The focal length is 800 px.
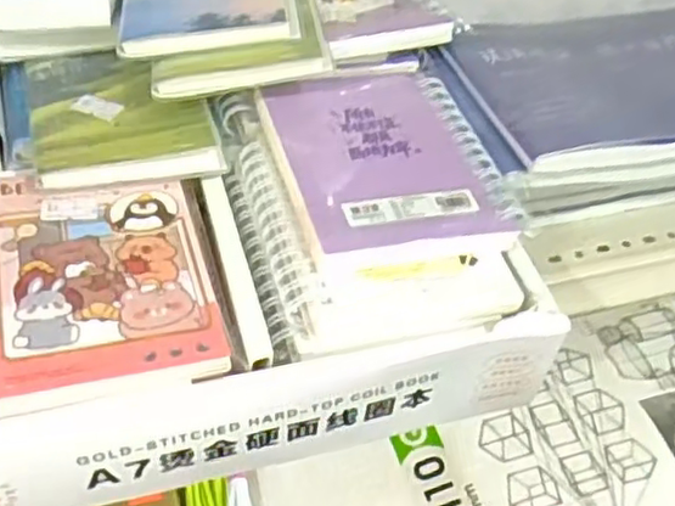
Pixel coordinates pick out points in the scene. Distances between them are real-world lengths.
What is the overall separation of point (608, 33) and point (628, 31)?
0.01 metres

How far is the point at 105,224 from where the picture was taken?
322mm

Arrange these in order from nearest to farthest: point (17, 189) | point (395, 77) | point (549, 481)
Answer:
point (17, 189)
point (395, 77)
point (549, 481)

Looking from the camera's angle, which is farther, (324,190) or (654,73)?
(654,73)

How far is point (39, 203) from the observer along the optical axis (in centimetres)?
32.5

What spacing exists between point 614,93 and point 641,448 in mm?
267

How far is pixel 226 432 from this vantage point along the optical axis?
28.9 centimetres

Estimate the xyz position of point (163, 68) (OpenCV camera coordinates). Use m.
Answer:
(-0.074, -0.079, 0.344)

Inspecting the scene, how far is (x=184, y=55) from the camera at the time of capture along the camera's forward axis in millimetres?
346

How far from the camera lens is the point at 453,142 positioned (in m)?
0.35

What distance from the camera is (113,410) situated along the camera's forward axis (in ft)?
0.91

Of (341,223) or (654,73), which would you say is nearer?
(341,223)

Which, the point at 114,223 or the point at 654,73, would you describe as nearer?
the point at 114,223

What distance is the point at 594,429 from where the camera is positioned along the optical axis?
21.54 inches

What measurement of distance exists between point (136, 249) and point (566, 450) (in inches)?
13.69

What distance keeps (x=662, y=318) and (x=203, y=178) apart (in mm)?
420

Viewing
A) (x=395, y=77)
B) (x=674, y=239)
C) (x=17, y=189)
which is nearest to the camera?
(x=17, y=189)

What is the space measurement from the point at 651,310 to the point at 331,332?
0.41 m

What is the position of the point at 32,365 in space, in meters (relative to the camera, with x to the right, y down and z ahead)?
(-0.102, 0.038, 0.269)

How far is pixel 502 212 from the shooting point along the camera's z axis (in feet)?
1.08

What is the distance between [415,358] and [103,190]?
14.6 centimetres

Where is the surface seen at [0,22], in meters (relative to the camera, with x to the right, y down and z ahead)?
(-0.157, -0.107, 0.377)

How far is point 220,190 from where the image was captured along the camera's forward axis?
0.35 metres
